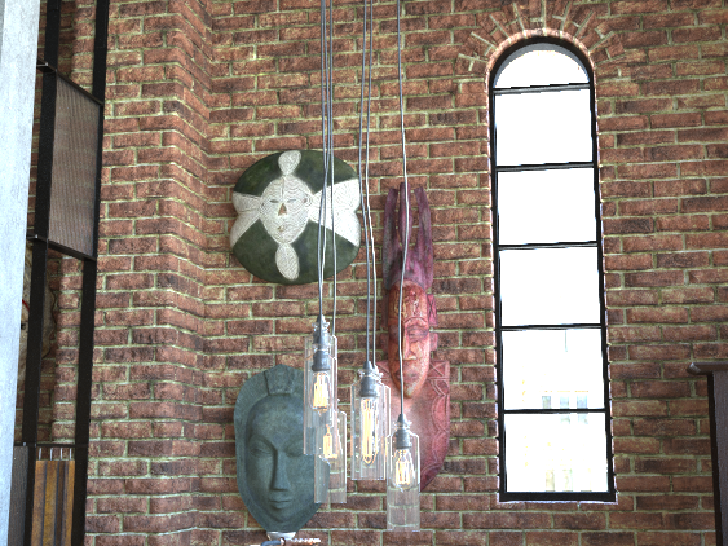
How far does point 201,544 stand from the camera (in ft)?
14.1

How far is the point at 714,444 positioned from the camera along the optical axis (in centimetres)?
389

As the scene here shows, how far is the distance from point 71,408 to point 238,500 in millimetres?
709

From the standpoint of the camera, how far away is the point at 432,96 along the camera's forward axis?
173 inches

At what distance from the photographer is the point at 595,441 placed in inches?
166

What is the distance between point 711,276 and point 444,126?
114 cm

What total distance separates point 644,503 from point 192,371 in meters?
1.70

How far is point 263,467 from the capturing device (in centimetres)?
421

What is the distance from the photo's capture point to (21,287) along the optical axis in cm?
315

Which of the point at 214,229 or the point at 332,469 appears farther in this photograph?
the point at 214,229

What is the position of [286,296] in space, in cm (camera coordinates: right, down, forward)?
(-30, 9, 439)

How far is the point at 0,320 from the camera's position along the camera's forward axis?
304cm

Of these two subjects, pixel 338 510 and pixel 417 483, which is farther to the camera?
pixel 338 510

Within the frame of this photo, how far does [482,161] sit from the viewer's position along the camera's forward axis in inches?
170

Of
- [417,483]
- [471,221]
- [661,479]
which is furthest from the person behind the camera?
[471,221]

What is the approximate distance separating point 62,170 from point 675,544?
248 centimetres

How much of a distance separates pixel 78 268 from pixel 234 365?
2.28 feet

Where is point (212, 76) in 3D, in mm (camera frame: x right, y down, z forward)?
(-617, -797, 4598)

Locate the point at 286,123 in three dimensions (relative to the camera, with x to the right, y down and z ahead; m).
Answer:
(-0.31, -0.59, 4.50)

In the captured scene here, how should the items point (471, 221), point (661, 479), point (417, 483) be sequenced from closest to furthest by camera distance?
point (417, 483), point (661, 479), point (471, 221)

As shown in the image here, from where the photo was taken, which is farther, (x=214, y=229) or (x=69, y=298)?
(x=214, y=229)

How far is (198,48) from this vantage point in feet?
14.7

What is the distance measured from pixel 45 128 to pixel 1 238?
90 centimetres
